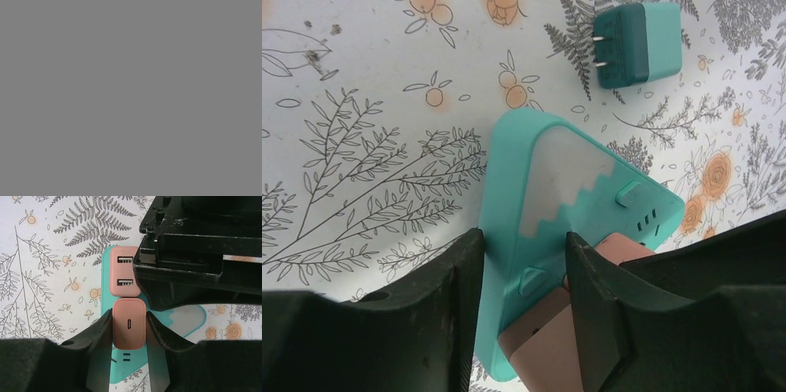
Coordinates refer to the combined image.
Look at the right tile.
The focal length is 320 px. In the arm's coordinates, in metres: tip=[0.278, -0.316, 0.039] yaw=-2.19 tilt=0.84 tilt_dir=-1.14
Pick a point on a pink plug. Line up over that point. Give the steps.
Pink plug: pixel (544, 344)
Spot straight below the gripper: (524, 237)
Gap right in the picture ≈ -0.002 m
Gap up in the picture ≈ -0.041 m
Picture right, in the arm's axes = (cos(yaw), sin(yaw)) = (cos(-2.19), sin(-2.19)) = (-0.580, -0.814)
Picture up, in the arm's axes = (-sin(yaw), cos(yaw)) = (0.814, -0.580)
Move = gap right × picture right + gap up × picture up = -0.002 × (-0.580, -0.814) + (-0.041) × (0.814, -0.580) = (-0.032, 0.025) m
Goal = tip + move = (0.278, -0.316) + (-0.032, 0.025) = (0.246, -0.291) m
Length of the move = √((-0.032)² + 0.025²) = 0.041 m
Lined up before the move (within 0.02 m)? 0.041 ≥ 0.02, so no
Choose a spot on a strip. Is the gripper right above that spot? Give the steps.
Strip: pixel (508, 180)
Spot straight below the gripper: (524, 237)
Gap right in the picture ≈ -0.012 m
Gap up in the picture ≈ 0.028 m
Picture right, in the arm's axes = (cos(yaw), sin(yaw)) = (cos(-2.19), sin(-2.19)) = (-0.580, -0.814)
Picture up, in the arm's axes = (-sin(yaw), cos(yaw)) = (0.814, -0.580)
Move = gap right × picture right + gap up × picture up = -0.012 × (-0.580, -0.814) + 0.028 × (0.814, -0.580) = (0.030, -0.006) m
Goal = tip + move = (0.278, -0.316) + (0.030, -0.006) = (0.308, -0.322) m
Length of the move = √(0.030² + (-0.006)²) = 0.031 m
Lined up (within 0.02 m)? 0.031 ≥ 0.02, so no
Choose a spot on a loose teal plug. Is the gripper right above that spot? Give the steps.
Loose teal plug: pixel (634, 45)
Spot straight below the gripper: (524, 237)
Gap right in the picture ≈ 0.068 m
Gap up in the picture ≈ 0.094 m
Picture right, in the arm's axes = (cos(yaw), sin(yaw)) = (cos(-2.19), sin(-2.19)) = (-0.580, -0.814)
Picture up, in the arm's axes = (-sin(yaw), cos(yaw)) = (0.814, -0.580)
Move = gap right × picture right + gap up × picture up = 0.068 × (-0.580, -0.814) + 0.094 × (0.814, -0.580) = (0.037, -0.110) m
Goal = tip + move = (0.278, -0.316) + (0.037, -0.110) = (0.315, -0.426) m
Length of the move = √(0.037² + (-0.110)²) = 0.116 m
Lined up (within 0.02 m)? 0.116 ≥ 0.02, so no
